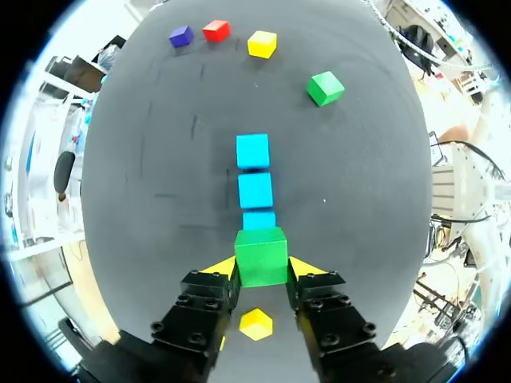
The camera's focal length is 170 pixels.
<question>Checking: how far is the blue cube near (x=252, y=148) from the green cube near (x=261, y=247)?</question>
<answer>Roughly 0.097 m.</answer>
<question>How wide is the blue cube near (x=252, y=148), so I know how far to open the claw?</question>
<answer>Roughly 0.030 m.</answer>
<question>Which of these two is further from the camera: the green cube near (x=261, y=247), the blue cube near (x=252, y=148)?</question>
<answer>The blue cube.</answer>
